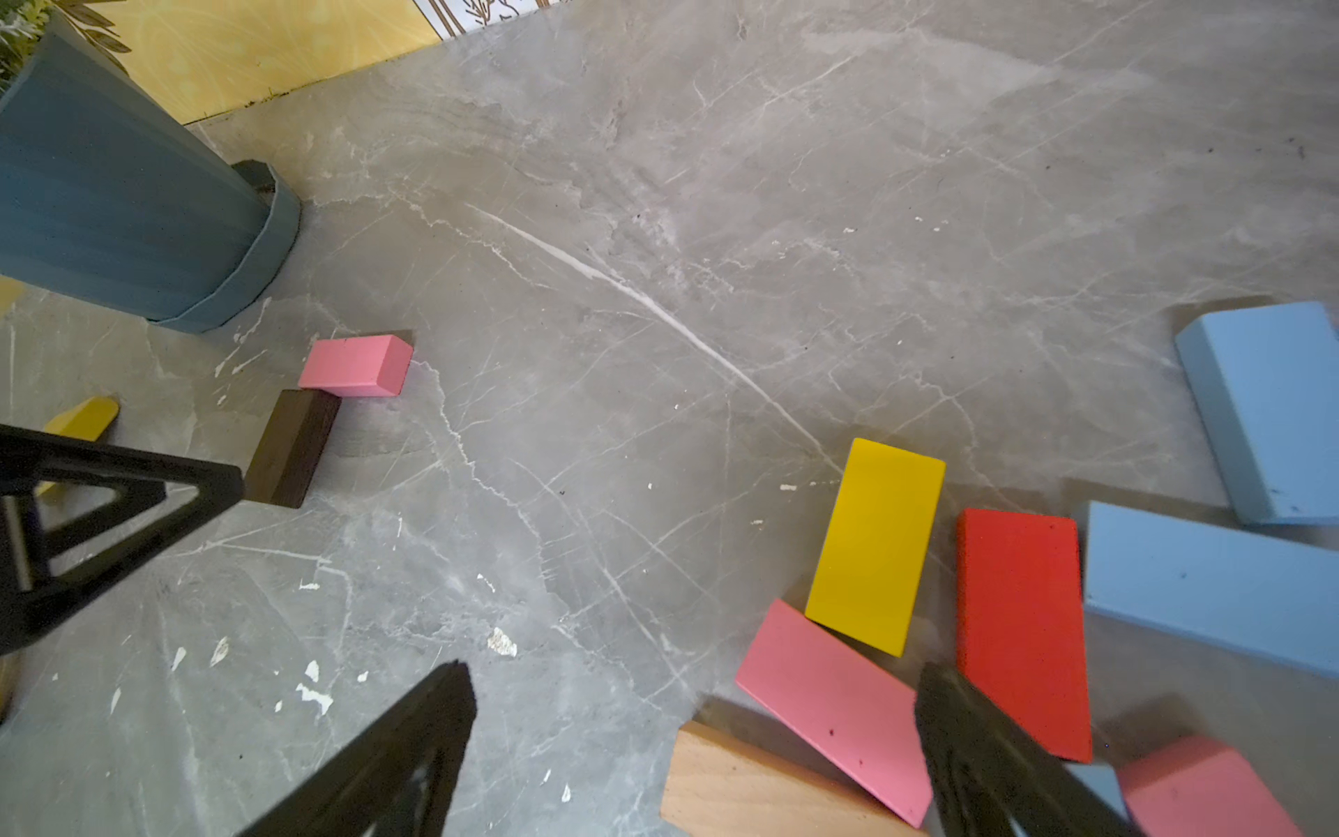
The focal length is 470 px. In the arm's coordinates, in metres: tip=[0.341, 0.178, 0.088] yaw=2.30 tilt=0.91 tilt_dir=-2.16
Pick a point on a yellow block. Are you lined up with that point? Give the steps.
Yellow block: at (862, 597)
Going straight down, the gripper lands at: (748, 670)
Offset right in the image ≈ 0.038 m
Offset up in the image ≈ 0.021 m
Image right, in the arm's axes = (cos(yaw), sin(yaw)) = (cos(2.30), sin(2.30)) = (-0.666, 0.746)
Image up, in the arm's axes = (-sin(yaw), cos(yaw)) = (-0.746, -0.666)
Move = offset right * image right + offset up * image up = 0.038 * (-0.666, 0.746) + 0.021 * (-0.746, -0.666) = (-0.041, 0.014) m
Goal = tip + move = (0.341, 0.178) + (-0.041, 0.014) = (0.300, 0.192) m
Length of the move = sqrt((-0.041)^2 + 0.014^2) = 0.043 m
Lined up (within 0.02 m)? 0.043 >= 0.02, so no
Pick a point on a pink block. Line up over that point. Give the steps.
Pink block: at (848, 707)
Going straight down, the gripper lands at: (748, 670)
Offset right in the image ≈ 0.030 m
Offset up in the image ≈ -0.008 m
Image right, in the arm's axes = (cos(yaw), sin(yaw)) = (cos(2.30), sin(2.30)) = (-0.666, 0.746)
Image up, in the arm's axes = (-sin(yaw), cos(yaw)) = (-0.746, -0.666)
Move = offset right * image right + offset up * image up = 0.030 * (-0.666, 0.746) + (-0.008) * (-0.746, -0.666) = (-0.014, 0.028) m
Goal = tip + move = (0.341, 0.178) + (-0.014, 0.028) = (0.327, 0.206) m
Length of the move = sqrt((-0.014)^2 + 0.028^2) = 0.031 m
Lined up already (within 0.02 m)? 0.031 >= 0.02, so no
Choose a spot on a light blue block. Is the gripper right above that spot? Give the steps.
Light blue block: at (1229, 588)
Going straight down, the gripper lands at: (748, 670)
Offset right in the image ≈ 0.132 m
Offset up in the image ≈ 0.022 m
Image right, in the arm's axes = (cos(yaw), sin(yaw)) = (cos(2.30), sin(2.30)) = (-0.666, 0.746)
Image up, in the arm's axes = (-sin(yaw), cos(yaw)) = (-0.746, -0.666)
Move = offset right * image right + offset up * image up = 0.132 * (-0.666, 0.746) + 0.022 * (-0.746, -0.666) = (-0.104, 0.084) m
Goal = tip + move = (0.341, 0.178) + (-0.104, 0.084) = (0.237, 0.262) m
Length of the move = sqrt((-0.104)^2 + 0.084^2) = 0.134 m
Lined up (within 0.02 m)? 0.134 >= 0.02, so no
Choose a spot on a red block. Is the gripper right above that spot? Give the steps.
Red block: at (1020, 591)
Going straight down, the gripper lands at: (748, 670)
Offset right in the image ≈ 0.082 m
Offset up in the image ≈ 0.022 m
Image right, in the arm's axes = (cos(yaw), sin(yaw)) = (cos(2.30), sin(2.30)) = (-0.666, 0.746)
Image up, in the arm's axes = (-sin(yaw), cos(yaw)) = (-0.746, -0.666)
Move = offset right * image right + offset up * image up = 0.082 * (-0.666, 0.746) + 0.022 * (-0.746, -0.666) = (-0.071, 0.047) m
Goal = tip + move = (0.341, 0.178) + (-0.071, 0.047) = (0.270, 0.225) m
Length of the move = sqrt((-0.071)^2 + 0.047^2) = 0.085 m
Lined up (within 0.02 m)? 0.085 >= 0.02, so no
